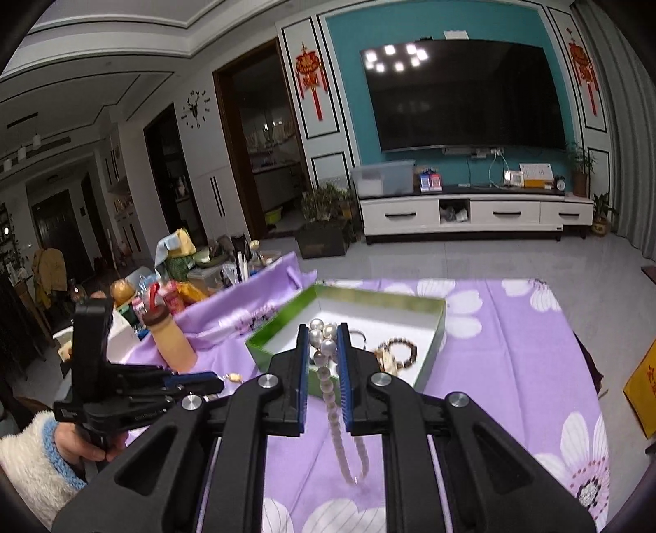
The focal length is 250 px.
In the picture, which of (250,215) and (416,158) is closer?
(416,158)

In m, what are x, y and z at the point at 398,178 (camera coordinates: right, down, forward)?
(0.510, -0.636, 1.720)

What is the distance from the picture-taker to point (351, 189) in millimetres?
2078

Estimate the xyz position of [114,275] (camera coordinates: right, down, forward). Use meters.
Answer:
(-3.678, 0.157, 3.213)

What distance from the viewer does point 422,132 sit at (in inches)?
66.38

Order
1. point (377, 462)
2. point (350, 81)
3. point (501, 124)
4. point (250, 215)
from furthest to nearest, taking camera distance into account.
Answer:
point (250, 215), point (350, 81), point (501, 124), point (377, 462)

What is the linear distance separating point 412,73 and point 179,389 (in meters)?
2.225

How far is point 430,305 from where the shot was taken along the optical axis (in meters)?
0.398

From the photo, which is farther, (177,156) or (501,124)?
(177,156)

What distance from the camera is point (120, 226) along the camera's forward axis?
3245mm

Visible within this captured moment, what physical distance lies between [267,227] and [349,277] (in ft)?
6.031

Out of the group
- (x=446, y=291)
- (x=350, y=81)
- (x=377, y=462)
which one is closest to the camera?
(x=377, y=462)

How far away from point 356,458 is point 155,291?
451 mm

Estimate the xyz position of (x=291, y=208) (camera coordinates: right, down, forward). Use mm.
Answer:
(-569, -901, 3854)

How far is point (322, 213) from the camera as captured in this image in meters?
2.125

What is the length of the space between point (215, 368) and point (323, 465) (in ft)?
0.903

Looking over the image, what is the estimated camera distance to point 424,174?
169.7 centimetres

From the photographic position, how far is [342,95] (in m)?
1.788

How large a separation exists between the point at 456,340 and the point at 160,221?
4.127 metres

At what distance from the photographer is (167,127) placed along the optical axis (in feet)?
9.410

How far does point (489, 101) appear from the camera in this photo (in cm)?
134.5

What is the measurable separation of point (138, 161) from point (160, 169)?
431 millimetres

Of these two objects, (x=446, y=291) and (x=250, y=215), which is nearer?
(x=446, y=291)
